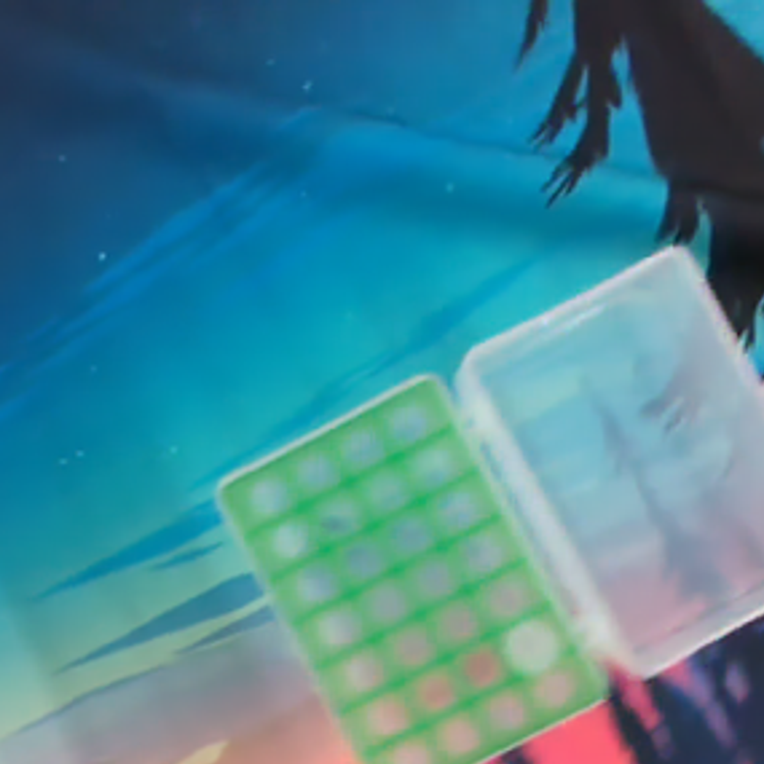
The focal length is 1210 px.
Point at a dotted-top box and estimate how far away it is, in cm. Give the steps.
Location: (373, 526)
Opposite edges: (322, 429), (498, 751)
Apparent size = sqrt((498 - 322)**2 + (751 - 429)**2) = 367 px
Real size ~ 12.2 cm
Depth = focal length * real size / apparent size = 1210 * 12.2 / 367 = 40.2 cm
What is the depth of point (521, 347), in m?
0.534
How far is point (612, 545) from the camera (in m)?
0.532
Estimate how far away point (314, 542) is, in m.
0.408
